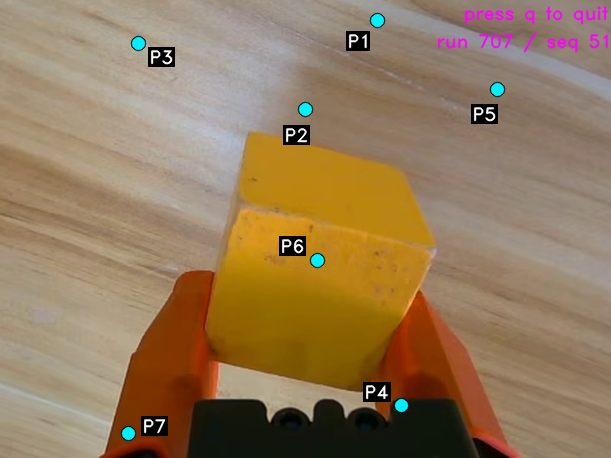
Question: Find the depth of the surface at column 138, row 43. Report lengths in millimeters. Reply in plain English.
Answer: From the viewpoint of this photo, the surface at column 138, row 43 is 174mm away.

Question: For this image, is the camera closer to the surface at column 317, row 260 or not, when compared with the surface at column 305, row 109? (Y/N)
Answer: Y

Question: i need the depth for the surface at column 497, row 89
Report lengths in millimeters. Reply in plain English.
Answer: As far as I can tell, the surface at column 497, row 89 is 173mm from the camera.

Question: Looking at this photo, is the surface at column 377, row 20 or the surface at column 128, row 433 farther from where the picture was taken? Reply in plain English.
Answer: Of the surface at column 377, row 20 and the surface at column 128, row 433, the one with the larger depth is the surface at column 377, row 20.

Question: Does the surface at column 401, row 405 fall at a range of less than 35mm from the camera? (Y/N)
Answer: N

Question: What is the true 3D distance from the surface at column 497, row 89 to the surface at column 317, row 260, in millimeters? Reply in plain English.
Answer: The segment joining the surface at column 497, row 89 and the surface at column 317, row 260 has a length of 102mm.

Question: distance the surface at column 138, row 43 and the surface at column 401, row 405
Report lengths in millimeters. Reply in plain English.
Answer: The distance of the surface at column 138, row 43 from the surface at column 401, row 405 is about 146mm.

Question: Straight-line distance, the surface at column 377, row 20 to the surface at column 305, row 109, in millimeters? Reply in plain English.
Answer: Straight-line distance, the surface at column 377, row 20 to the surface at column 305, row 109: 35mm.

